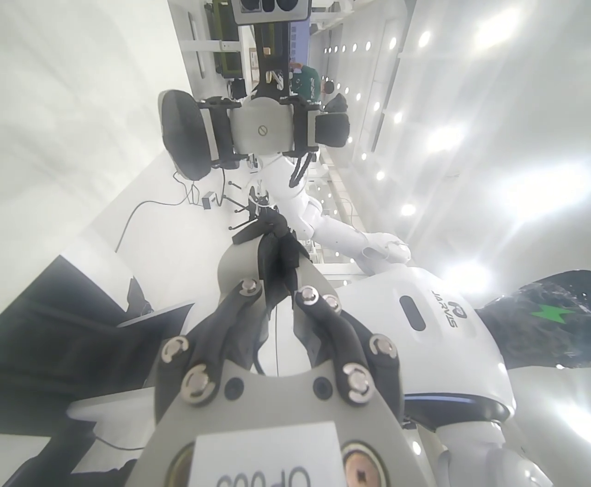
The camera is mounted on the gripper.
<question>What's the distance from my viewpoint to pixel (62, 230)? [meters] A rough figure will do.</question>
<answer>0.22 meters</answer>
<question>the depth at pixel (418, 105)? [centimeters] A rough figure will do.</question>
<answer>411 centimeters</answer>
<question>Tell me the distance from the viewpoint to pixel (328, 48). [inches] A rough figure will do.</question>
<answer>205 inches</answer>
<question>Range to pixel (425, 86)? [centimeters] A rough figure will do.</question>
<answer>393 centimeters</answer>
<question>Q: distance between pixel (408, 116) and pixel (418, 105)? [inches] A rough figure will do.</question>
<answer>10 inches</answer>
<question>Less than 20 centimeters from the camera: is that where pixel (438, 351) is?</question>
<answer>no</answer>
